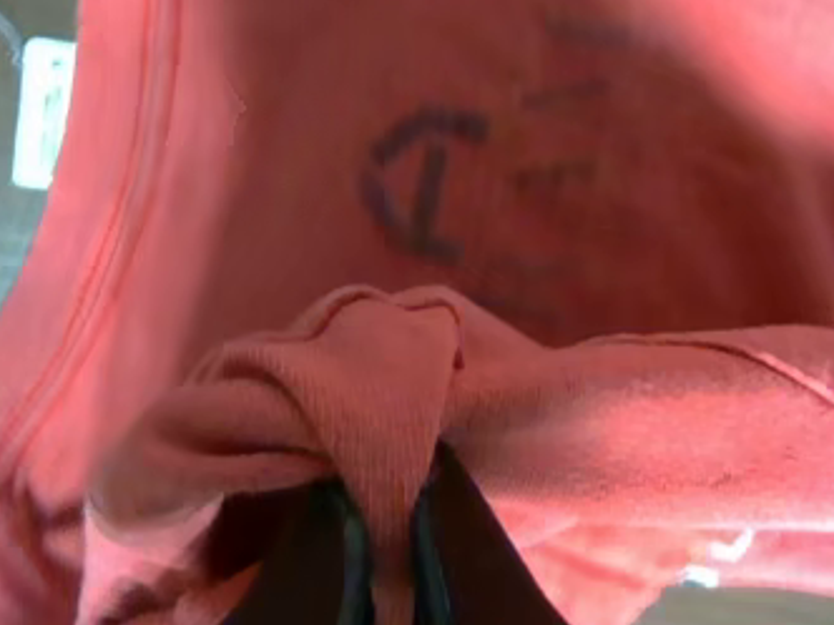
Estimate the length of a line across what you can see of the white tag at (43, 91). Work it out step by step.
Real size ≈ 3.4 cm
Edges: (34, 189), (49, 39)
Size in the image = sqrt((49 - 34)^2 + (189 - 39)^2) = 151 px
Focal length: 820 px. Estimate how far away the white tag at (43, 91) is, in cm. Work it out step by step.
Distance from the camera = focal length * real size / size in the image = 820 * 3.4 / 151 = 18.5 cm
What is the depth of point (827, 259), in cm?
20.8
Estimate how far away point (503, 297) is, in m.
0.194
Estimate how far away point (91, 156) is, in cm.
18.0
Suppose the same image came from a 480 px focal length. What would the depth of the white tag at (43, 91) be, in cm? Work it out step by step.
Distance from the camera = focal length * real size / size in the image = 480 * 3.4 / 151 = 10.8 cm
